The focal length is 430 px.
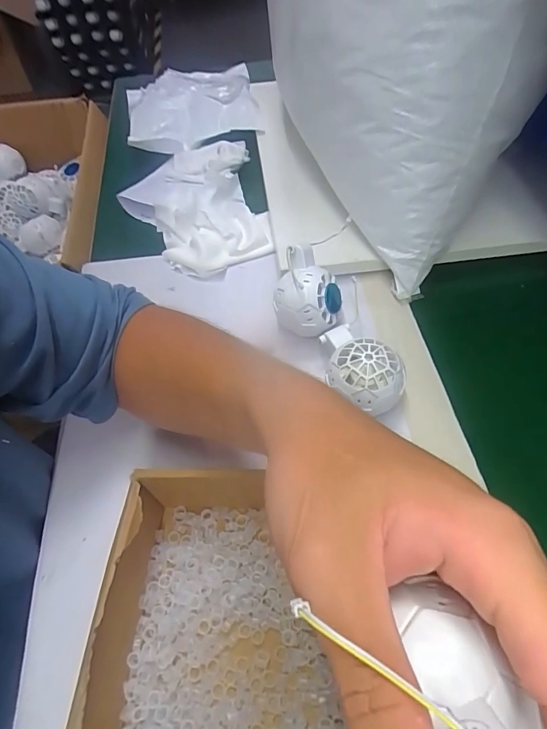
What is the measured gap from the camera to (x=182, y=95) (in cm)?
60.1

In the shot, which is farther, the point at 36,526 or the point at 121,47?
the point at 121,47

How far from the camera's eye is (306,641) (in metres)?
0.278

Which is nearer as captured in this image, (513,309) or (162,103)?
(513,309)

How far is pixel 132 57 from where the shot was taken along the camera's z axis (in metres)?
2.286

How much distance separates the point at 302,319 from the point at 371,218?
0.418 ft

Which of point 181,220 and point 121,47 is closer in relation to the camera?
point 181,220

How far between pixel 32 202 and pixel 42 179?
5.8cm

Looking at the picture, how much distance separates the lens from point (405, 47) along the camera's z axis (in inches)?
12.85

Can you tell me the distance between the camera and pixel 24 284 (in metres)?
0.254

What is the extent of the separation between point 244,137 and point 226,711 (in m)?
0.600

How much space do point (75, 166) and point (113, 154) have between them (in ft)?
0.256

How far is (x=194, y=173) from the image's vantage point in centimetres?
54.0

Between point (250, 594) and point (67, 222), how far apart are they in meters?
0.650

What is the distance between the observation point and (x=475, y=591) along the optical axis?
113mm

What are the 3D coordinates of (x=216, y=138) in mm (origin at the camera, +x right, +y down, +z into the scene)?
(-73, -290, 553)

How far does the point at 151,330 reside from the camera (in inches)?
11.37

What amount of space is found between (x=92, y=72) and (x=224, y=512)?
2.717 m

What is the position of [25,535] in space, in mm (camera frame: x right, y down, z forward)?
(-185, 128, 323)

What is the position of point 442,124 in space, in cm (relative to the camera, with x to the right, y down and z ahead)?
(13.7, -19.4, 35.0)

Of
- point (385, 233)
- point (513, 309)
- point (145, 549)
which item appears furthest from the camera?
point (513, 309)

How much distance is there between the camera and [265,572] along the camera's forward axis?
0.300m

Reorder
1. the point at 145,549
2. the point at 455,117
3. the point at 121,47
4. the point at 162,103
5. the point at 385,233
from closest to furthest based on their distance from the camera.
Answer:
the point at 145,549, the point at 455,117, the point at 385,233, the point at 162,103, the point at 121,47
